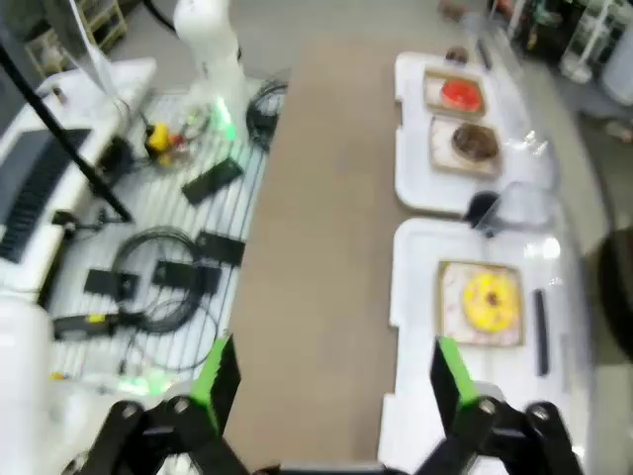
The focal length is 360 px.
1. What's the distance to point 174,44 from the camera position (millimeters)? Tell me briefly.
Along the camera's viewing axis, point 174,44 is 2432 millimeters out.
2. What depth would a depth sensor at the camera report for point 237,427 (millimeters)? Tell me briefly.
Seen from the camera, point 237,427 lies at a depth of 456 millimeters.
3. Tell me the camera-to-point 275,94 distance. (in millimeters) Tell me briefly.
The camera sees point 275,94 at a depth of 928 millimeters.
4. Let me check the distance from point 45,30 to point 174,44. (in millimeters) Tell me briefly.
The 3D distance between point 45,30 and point 174,44 comes to 1133 millimeters.
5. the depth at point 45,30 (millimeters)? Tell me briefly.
Seen from the camera, point 45,30 lies at a depth of 1816 millimeters.
